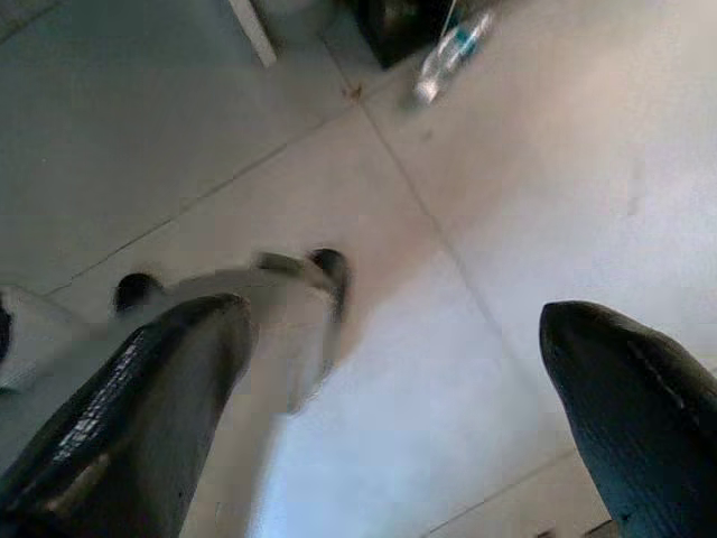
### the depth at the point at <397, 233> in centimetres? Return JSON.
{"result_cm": 63.3}

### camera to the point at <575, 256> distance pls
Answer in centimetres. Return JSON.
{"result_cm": 63.3}

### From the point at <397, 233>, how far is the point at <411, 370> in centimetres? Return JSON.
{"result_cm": 19.6}

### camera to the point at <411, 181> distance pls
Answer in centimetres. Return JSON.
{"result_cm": 62.8}

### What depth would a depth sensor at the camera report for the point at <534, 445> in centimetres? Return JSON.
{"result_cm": 64.6}

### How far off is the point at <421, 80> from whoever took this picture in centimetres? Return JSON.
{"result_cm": 60.3}

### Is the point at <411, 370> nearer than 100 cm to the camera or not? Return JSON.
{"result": true}

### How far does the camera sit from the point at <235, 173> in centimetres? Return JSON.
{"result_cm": 63.6}

